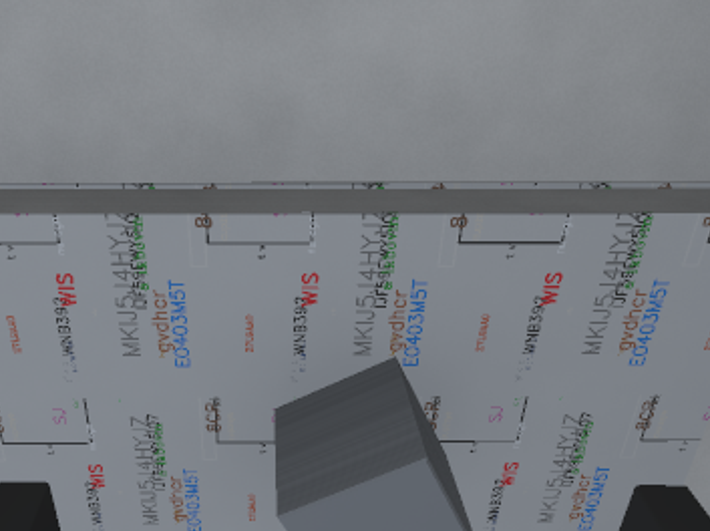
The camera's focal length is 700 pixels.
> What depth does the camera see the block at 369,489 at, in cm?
16cm
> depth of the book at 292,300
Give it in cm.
19cm
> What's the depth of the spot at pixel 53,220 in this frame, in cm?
17cm
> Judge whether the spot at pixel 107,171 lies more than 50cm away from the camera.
No
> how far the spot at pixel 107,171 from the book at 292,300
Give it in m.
0.06m
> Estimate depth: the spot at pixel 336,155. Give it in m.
0.20m
